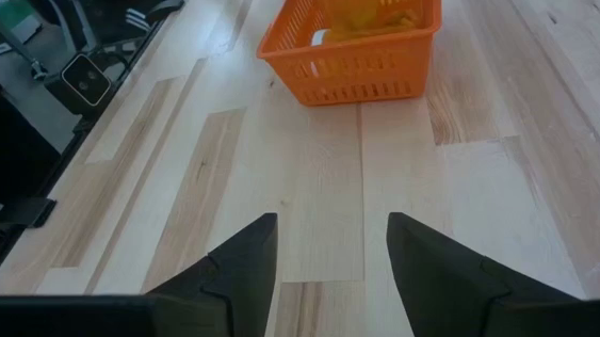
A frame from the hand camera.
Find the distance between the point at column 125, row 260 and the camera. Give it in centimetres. 22.7 cm
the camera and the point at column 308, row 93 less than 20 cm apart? no
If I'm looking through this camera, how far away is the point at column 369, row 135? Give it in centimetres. 23.0 cm
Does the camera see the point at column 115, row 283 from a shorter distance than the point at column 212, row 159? yes
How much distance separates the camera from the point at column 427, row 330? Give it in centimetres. 7.9 cm
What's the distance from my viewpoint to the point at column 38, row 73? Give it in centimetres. 282.1 cm
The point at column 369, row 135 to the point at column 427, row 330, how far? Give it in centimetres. 16.3 cm
